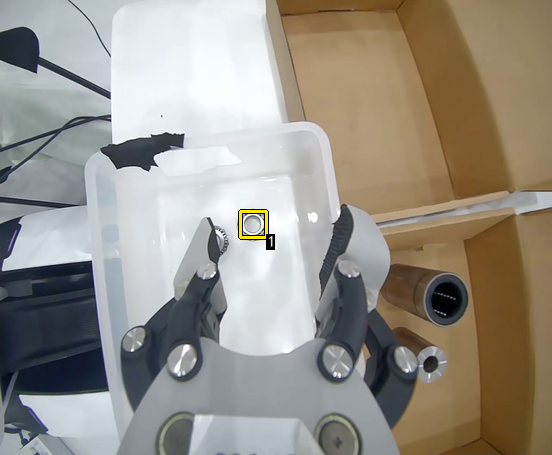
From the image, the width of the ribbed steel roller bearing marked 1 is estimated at 1.4 inches.
